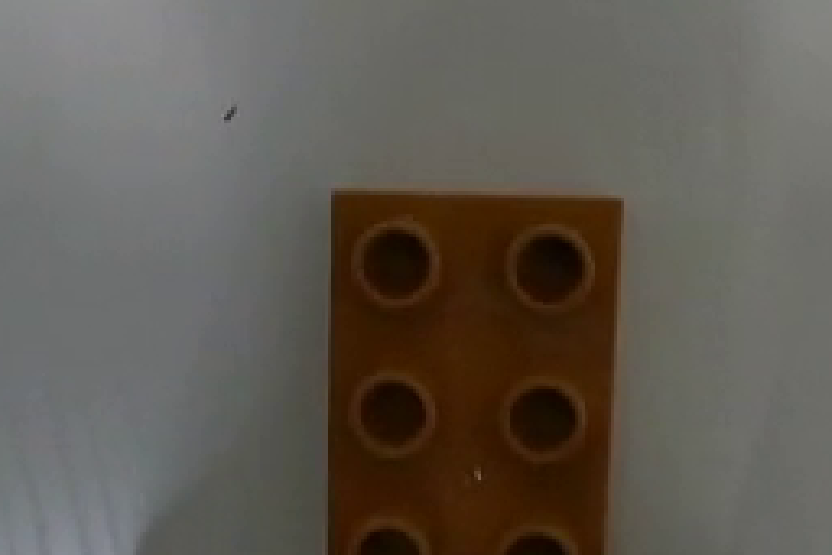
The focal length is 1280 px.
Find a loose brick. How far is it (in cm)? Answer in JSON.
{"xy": [476, 397], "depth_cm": 13.9}
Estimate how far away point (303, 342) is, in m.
0.148
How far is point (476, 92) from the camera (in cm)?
14.2
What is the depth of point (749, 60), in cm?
13.9
